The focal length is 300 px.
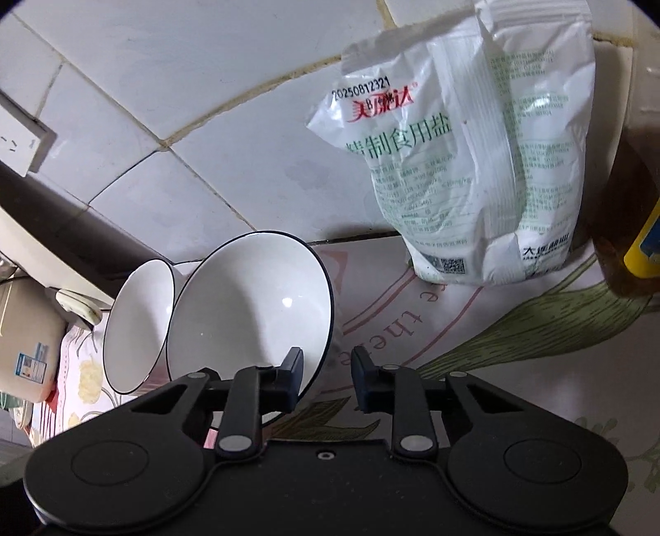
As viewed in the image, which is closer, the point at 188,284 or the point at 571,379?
the point at 571,379

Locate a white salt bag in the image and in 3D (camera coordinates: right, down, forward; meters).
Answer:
(474, 165), at (0.057, -0.046, 0.101)

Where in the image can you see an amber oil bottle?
(627,206)

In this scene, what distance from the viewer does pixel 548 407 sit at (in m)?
0.124

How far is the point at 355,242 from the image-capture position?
22.4 cm

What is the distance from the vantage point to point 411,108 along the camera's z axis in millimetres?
91

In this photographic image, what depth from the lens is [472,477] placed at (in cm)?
4.4

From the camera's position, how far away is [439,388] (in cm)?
8.7

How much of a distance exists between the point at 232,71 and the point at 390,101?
0.077 meters

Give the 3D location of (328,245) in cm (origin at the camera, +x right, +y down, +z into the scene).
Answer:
(0.2, -3.0, 23.4)

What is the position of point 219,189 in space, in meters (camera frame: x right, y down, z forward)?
(-0.075, -0.067, 0.200)

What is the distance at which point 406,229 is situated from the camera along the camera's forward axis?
13.4cm

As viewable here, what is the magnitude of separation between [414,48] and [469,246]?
8.7 cm

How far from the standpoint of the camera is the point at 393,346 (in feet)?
0.587

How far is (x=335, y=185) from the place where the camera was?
183 mm

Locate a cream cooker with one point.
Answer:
(25, 351)

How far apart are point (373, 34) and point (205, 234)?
21.8cm

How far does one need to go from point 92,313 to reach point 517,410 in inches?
16.87

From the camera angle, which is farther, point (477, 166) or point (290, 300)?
point (290, 300)

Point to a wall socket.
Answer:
(17,144)

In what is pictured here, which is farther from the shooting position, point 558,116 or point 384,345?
point 384,345
